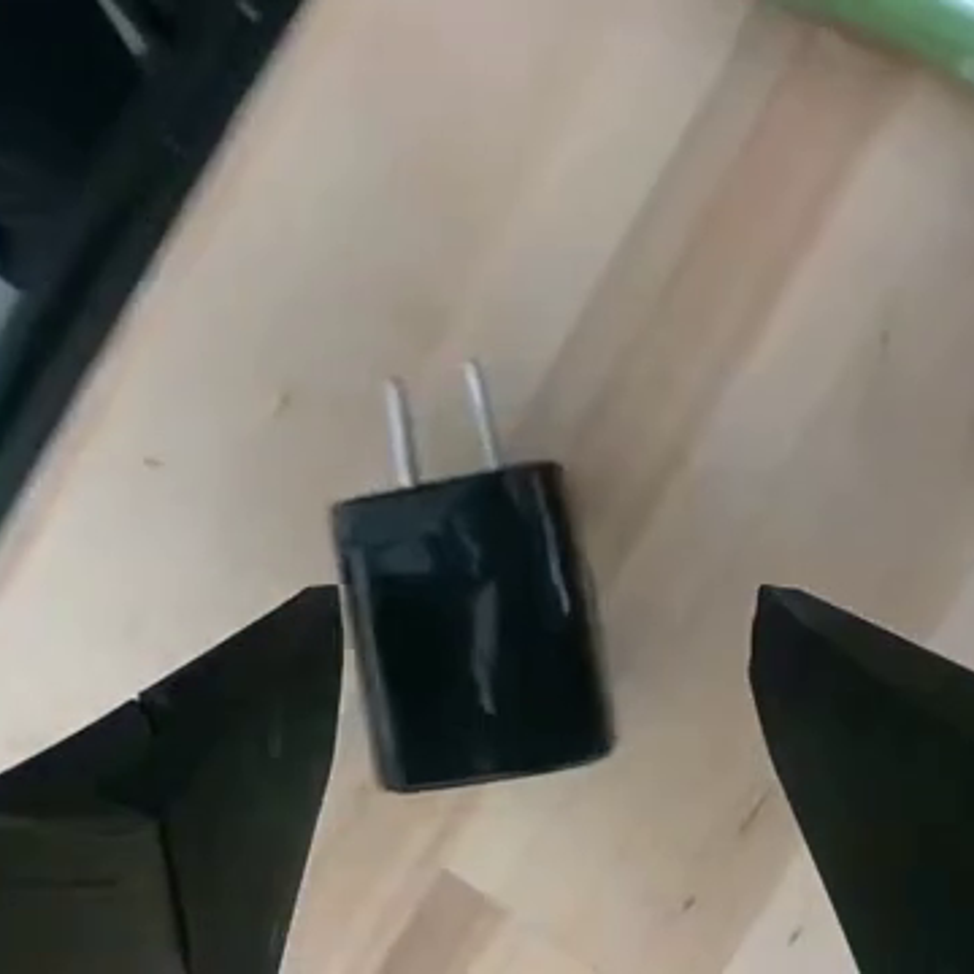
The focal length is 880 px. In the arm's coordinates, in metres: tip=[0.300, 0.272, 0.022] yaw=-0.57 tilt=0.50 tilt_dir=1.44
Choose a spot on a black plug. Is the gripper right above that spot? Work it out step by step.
Black plug: pixel (472, 623)
Spot straight below the gripper: (566, 634)
Gap right in the image ≈ -0.011 m
Gap up in the image ≈ 0.001 m
Image right, in the arm's axes = (cos(yaw), sin(yaw)) = (cos(-0.57), sin(-0.57)) = (0.842, -0.540)
Image up, in the arm's axes = (-sin(yaw), cos(yaw)) = (0.540, 0.842)
Move = gap right · image right + gap up · image up = -0.011 · (0.842, -0.540) + 0.001 · (0.540, 0.842) = (-0.009, 0.007) m
Goal = tip + move = (0.300, 0.272) + (-0.009, 0.007) = (0.291, 0.279) m
Distance to move = √((-0.009)² + 0.007²) = 0.011 m
Lined up (within 0.02 m)? 0.011 < 0.02, so yes
